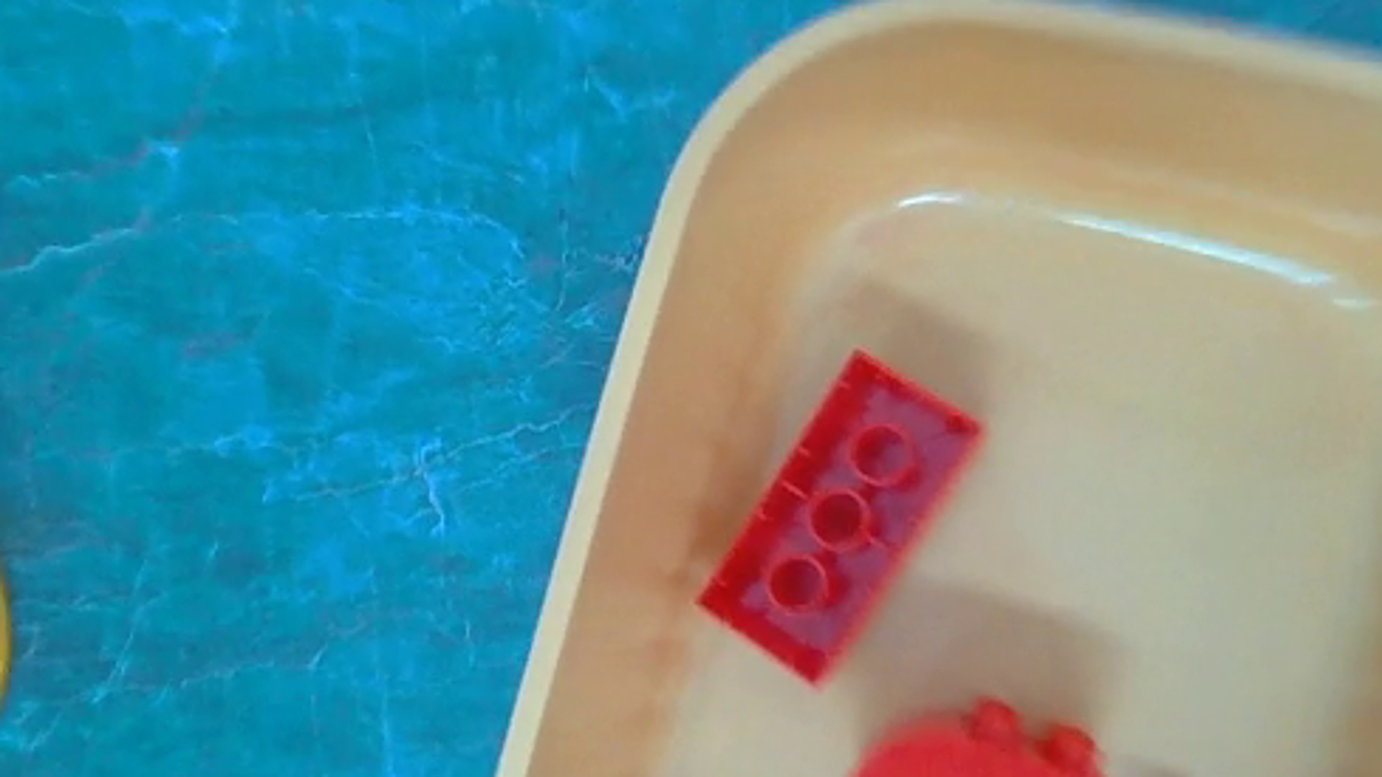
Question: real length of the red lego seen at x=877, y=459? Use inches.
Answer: 2.5

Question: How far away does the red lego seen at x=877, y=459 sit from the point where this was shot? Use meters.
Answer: 0.232

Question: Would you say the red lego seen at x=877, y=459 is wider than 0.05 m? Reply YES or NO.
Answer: NO

